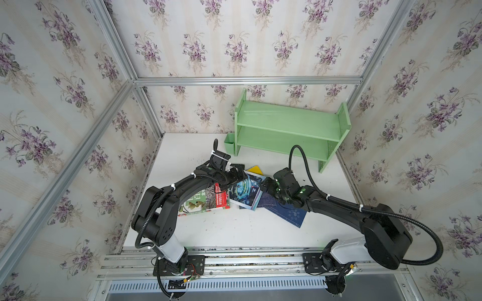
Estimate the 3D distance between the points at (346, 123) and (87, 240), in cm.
112.8
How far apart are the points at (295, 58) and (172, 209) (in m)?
0.909
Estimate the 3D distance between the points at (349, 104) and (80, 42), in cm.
130.1
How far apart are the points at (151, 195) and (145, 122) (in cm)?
79.1
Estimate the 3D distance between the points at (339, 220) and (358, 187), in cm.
64.8
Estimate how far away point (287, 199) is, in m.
0.698
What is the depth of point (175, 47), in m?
0.906
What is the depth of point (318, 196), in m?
0.590
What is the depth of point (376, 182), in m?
0.921
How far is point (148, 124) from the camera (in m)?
1.144
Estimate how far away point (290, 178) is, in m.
0.669
